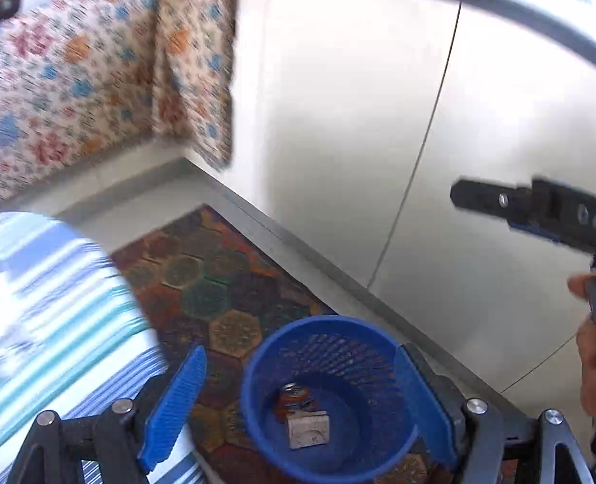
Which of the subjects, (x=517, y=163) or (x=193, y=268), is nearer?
(x=517, y=163)

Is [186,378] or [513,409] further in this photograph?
[513,409]

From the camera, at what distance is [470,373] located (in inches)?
21.22

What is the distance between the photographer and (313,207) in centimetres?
69.5

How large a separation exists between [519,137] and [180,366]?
1.501ft

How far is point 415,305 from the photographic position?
594mm

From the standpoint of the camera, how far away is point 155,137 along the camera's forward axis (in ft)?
3.022

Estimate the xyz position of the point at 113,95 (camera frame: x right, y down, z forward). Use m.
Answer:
(-0.576, -0.471, 0.705)

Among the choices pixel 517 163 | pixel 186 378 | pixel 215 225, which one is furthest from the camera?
pixel 215 225

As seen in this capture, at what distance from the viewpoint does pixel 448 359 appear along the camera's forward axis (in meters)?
0.576

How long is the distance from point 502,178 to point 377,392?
1.299ft

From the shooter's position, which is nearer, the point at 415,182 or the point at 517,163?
the point at 517,163

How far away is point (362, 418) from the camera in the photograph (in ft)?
1.466

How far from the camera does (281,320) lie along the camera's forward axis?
617 mm

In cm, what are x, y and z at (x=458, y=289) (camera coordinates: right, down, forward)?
(30.6, 8.7, 49.2)

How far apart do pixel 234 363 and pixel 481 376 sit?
1.801 ft

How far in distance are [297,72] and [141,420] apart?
62.7 centimetres

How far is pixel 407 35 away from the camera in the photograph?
353mm

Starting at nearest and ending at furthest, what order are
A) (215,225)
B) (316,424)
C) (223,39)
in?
1. (316,424)
2. (223,39)
3. (215,225)

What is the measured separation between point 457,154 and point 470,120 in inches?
2.39

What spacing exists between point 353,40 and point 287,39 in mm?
168

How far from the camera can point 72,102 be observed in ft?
1.986

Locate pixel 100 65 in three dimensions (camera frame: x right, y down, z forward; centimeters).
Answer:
(-58.5, -54.0, 60.9)
